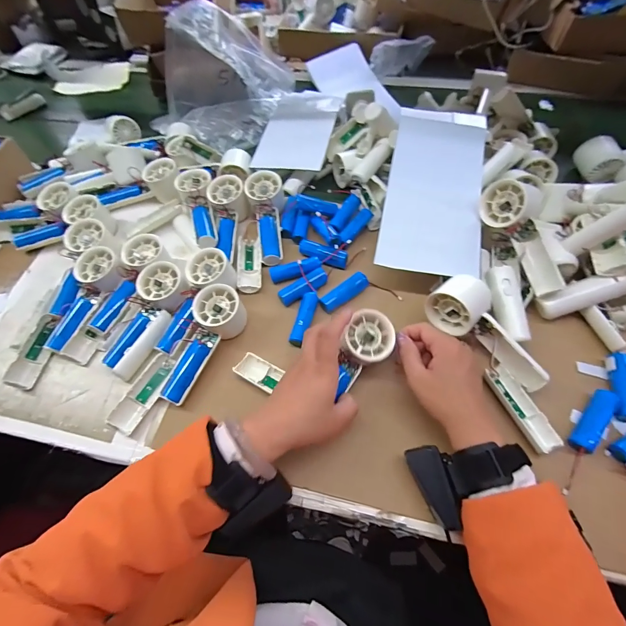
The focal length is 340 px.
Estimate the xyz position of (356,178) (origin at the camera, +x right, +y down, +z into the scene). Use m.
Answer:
(0.067, -0.213, 0.540)

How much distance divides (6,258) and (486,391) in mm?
721

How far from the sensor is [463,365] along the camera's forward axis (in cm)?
34.8

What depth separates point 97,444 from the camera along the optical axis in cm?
39.4

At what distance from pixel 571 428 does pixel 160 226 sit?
0.61 meters

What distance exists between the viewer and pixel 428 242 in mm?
458

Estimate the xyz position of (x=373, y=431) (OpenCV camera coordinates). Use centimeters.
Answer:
(6.6, 13.0, 38.4)

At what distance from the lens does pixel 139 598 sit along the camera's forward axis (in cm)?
26.4

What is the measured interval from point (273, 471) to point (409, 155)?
18.03 inches

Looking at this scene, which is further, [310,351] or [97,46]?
[97,46]

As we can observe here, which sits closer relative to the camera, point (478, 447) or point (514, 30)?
point (478, 447)

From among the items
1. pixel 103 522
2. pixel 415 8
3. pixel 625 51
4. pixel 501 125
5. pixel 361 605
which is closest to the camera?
pixel 103 522

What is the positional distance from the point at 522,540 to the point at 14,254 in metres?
0.74

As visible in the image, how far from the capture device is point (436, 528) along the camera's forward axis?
0.34 m

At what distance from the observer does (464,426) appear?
13.03 inches

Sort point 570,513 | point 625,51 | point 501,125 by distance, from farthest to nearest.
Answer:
point 625,51 > point 501,125 > point 570,513

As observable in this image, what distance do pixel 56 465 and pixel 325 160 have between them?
0.77 meters

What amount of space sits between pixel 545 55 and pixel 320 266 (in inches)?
26.99

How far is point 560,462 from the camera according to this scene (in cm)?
36.1

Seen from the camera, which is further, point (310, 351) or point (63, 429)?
point (63, 429)

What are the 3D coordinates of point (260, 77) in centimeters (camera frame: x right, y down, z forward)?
(-11.3, -51.1, 72.8)

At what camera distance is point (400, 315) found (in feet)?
1.54

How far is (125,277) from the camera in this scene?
0.47m
